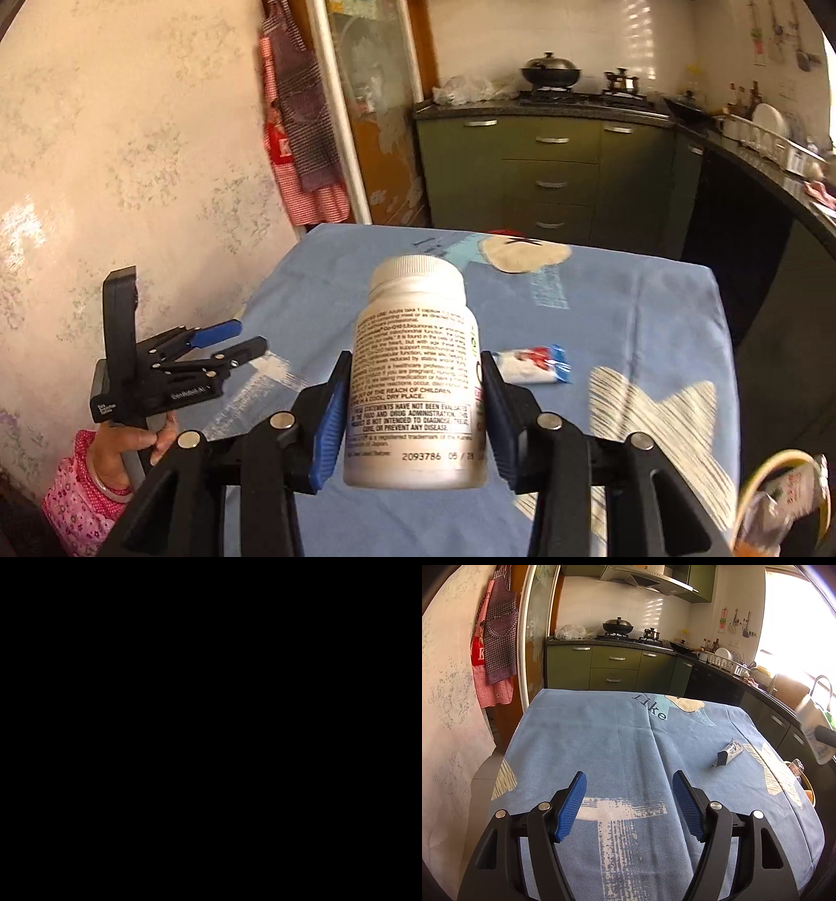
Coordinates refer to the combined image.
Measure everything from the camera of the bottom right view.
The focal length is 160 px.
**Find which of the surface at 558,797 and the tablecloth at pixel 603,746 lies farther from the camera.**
the tablecloth at pixel 603,746

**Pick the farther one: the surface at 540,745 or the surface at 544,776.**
the surface at 540,745

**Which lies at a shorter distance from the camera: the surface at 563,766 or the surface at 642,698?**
the surface at 563,766

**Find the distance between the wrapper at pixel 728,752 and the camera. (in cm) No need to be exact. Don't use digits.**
twenty-one centimetres

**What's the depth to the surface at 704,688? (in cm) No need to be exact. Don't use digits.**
one hundred seventeen centimetres

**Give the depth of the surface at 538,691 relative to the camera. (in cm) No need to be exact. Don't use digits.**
one hundred five centimetres

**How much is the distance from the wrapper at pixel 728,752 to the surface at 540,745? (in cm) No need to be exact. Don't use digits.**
twenty-nine centimetres

